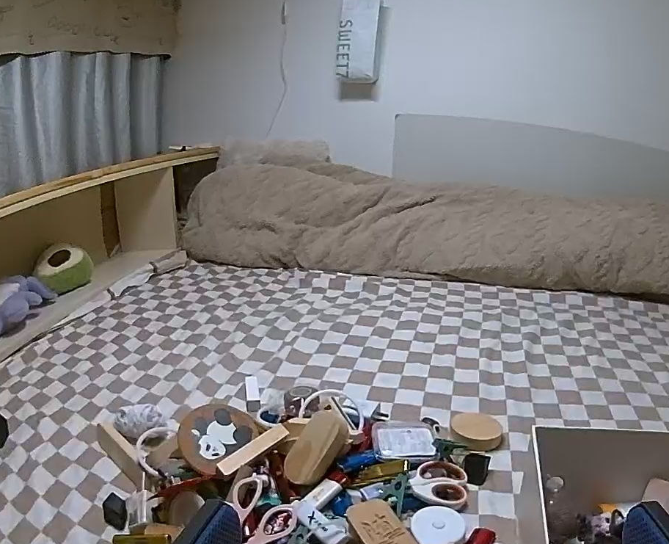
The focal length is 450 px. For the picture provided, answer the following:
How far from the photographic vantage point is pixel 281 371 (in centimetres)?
70.4

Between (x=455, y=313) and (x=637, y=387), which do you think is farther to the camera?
(x=455, y=313)

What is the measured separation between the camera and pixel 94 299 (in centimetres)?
97.3

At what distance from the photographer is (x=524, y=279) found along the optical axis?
39.15 inches

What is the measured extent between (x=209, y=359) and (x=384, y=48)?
1.049m

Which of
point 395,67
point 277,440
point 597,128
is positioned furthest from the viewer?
point 395,67

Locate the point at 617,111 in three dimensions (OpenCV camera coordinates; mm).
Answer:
(783, -527, 1099)

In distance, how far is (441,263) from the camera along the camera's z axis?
3.517 ft

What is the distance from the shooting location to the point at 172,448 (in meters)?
0.489

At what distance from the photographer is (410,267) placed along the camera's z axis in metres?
1.098

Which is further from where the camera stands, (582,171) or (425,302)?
(582,171)

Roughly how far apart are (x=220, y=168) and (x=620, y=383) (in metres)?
1.291

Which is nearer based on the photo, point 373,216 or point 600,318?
point 600,318

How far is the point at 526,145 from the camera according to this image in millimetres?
1221

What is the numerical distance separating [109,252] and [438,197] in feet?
3.337

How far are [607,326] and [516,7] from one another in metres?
0.975

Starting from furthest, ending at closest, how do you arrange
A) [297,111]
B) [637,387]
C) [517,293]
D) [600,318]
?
[297,111] > [517,293] > [600,318] > [637,387]

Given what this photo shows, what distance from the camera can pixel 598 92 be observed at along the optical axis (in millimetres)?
1106

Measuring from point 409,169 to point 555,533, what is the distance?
118.4 centimetres

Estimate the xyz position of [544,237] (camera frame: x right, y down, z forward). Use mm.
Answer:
(485, -97, 988)

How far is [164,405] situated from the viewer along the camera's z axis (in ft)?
2.055

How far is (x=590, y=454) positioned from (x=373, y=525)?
8.38 inches

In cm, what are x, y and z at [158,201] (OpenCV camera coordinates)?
(-52.5, -22.7, 127.5)
